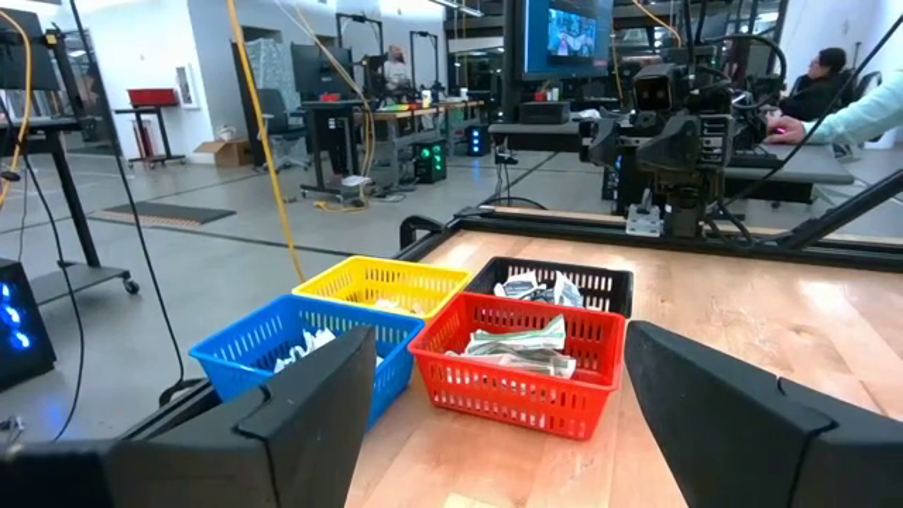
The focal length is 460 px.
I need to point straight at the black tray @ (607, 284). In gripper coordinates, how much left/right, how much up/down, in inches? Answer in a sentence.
It's 6 inches right and 5 inches down in the gripper's frame.
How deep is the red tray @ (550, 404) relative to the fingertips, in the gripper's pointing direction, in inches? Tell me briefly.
Around 7 inches to go.
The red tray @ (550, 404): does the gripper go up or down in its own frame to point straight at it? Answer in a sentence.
In the gripper's frame, the vertical direction toward the red tray @ (550, 404) is down.
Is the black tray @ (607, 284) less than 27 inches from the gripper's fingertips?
yes
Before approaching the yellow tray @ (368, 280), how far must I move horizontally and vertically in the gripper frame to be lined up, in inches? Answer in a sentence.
It's 4 inches left and 6 inches down.
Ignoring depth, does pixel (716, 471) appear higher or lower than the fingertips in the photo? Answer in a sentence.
In the photo, pixel (716, 471) appears lower than the fingertips.
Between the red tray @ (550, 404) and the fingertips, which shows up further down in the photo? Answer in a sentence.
The red tray @ (550, 404) is further down in the photo.
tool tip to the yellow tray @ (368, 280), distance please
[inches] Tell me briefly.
Looks like 17 inches.
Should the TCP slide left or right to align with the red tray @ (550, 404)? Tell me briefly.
The red tray @ (550, 404)? right.
